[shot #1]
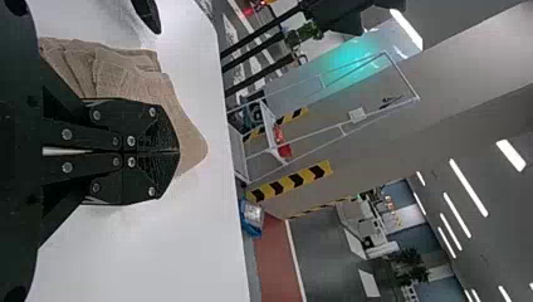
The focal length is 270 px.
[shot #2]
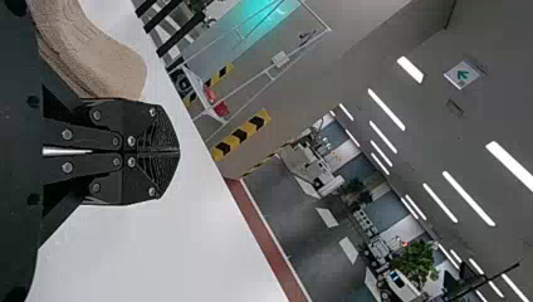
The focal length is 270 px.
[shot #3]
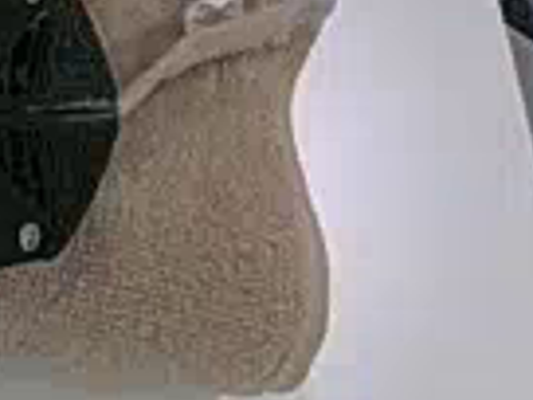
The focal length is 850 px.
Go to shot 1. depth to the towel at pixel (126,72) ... 0.4 m
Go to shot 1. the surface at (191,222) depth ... 0.4 m
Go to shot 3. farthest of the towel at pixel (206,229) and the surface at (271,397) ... the surface at (271,397)
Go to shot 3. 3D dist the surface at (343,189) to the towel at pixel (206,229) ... 0.1 m
